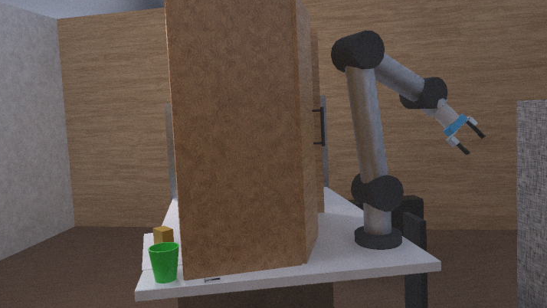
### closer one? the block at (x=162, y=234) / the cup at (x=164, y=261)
Going with the cup.

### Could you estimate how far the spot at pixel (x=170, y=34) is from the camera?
The spot at pixel (x=170, y=34) sits about 38.6 inches away.

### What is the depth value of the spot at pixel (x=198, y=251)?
Around 41.3 inches.

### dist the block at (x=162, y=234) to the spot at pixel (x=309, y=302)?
Around 46.3 inches, point to point.

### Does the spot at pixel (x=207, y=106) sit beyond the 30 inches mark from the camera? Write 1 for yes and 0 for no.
1

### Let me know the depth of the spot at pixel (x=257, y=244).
42.7 inches.

